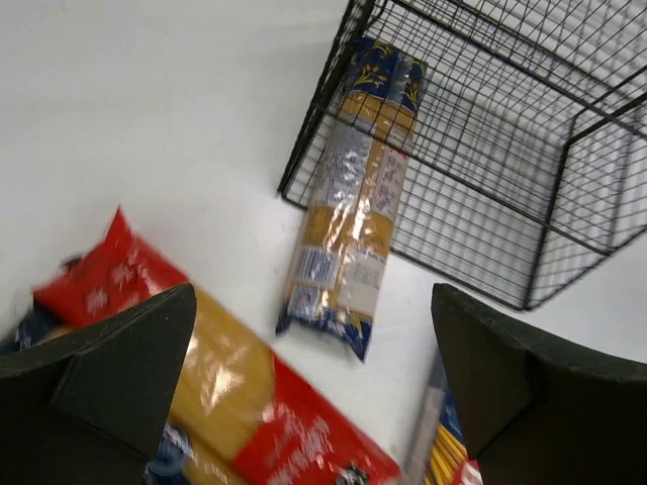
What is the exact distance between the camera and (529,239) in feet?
1.262

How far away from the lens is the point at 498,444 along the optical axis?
9.3 centimetres

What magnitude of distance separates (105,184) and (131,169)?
0.024 meters

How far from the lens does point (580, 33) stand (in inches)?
18.19

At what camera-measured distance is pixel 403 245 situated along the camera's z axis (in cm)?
35.9

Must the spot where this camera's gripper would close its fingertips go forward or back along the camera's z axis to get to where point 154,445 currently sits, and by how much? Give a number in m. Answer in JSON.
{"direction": "back", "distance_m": 0.034}

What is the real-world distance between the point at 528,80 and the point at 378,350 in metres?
0.339

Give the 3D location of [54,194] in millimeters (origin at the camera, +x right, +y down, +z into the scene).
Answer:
(-218, -43, 313)

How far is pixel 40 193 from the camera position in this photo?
311 millimetres

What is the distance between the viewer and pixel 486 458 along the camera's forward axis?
3.97 inches

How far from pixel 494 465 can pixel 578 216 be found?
1.272ft

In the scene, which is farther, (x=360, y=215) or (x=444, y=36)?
(x=444, y=36)

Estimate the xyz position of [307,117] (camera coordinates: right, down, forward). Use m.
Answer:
(-0.013, -0.095, 0.287)

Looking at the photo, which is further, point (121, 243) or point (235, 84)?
point (235, 84)

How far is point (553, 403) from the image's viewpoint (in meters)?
0.070

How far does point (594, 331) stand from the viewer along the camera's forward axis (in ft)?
1.237

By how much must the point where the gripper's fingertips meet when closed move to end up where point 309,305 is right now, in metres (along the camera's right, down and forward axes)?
(-0.006, 0.027, 0.148)

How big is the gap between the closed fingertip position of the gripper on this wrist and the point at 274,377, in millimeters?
162

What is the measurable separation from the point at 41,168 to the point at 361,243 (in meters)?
0.265

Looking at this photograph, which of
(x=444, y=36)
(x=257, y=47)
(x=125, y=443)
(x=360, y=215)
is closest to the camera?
(x=125, y=443)

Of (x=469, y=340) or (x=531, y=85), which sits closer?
(x=469, y=340)

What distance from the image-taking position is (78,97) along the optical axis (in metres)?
0.334

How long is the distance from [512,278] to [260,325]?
0.237 meters

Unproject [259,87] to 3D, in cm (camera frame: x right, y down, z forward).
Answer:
(-6.3, -15.1, 36.9)

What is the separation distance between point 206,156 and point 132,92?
3.42 inches

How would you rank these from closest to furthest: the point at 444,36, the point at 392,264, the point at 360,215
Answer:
the point at 360,215
the point at 392,264
the point at 444,36

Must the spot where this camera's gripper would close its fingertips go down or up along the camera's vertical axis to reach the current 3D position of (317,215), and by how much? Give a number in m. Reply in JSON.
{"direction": "up", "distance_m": 0.042}
